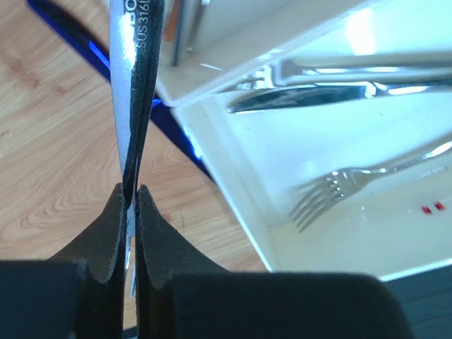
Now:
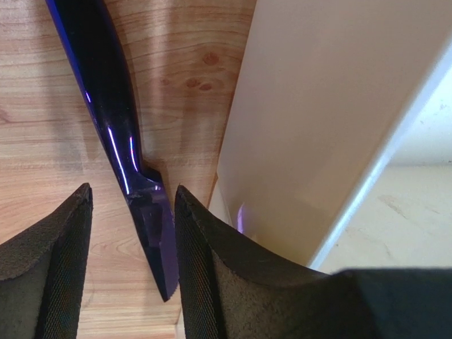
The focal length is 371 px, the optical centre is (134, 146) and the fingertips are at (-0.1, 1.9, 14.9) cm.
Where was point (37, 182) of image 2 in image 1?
[95, 123]
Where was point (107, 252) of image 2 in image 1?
[163, 164]
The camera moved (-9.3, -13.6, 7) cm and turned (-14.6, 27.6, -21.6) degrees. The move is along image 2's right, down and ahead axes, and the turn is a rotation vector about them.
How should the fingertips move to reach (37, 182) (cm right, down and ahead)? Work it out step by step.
In image 1: (95, 123)
Lens distortion: small
Corrected for the turn = (95, 123) rotated by (14.6, -27.6, 21.6) degrees = (-81, -45)
Parallax in y = -45 - 182 = -227 px
Pixels from centre = -45 - 146 = -191 px
Depth = (focal length * move down - pixels from centre * move ahead) / parallax = (371 * (-13.6) - (-191) * 7) / (-227) = (-5045.6 - (-1337)) / (-227) = -3708.6 / (-227) = 16.3 cm
Right of the camera = (x - centre x) * depth / focal length = (37 - 134) * 16.3 / 371 = -4.3 cm
Down from the camera = (y - centre y) * depth / focal length = (182 - 146) * 16.3 / 371 = 1.6 cm
Offset = (right, down, depth) - fingertips = (-4.3, 1.6, 16.3) - (-0.1, 1.9, 14.9) = (-4.2, -0.3, 1.4) cm
If I closed now, would that point be between the fingertips? maybe
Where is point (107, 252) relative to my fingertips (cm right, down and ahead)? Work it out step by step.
In image 1: (163, 164)
Lens distortion: small
Corrected for the turn = (163, 164) rotated by (14.6, -27.6, 21.6) degrees = (-13, 40)
Parallax in y = 40 - 252 = -212 px
Pixels from centre = 40 - 146 = -106 px
Depth = (focal length * move down - pixels from centre * move ahead) / parallax = (371 * (-13.6) - (-106) * 7) / (-212) = (-5045.6 - (-742)) / (-212) = -4303.6 / (-212) = 20.3 cm
Right of the camera = (x - centre x) * depth / focal length = (107 - 134) * 20.3 / 371 = -1.5 cm
Down from the camera = (y - centre y) * depth / focal length = (252 - 146) * 20.3 / 371 = 5.8 cm
Offset = (right, down, depth) - fingertips = (-1.5, 5.8, 20.3) - (-0.1, 1.9, 14.9) = (-1.4, 3.9, 5.4) cm
If I closed now, would that point be between the fingertips? no
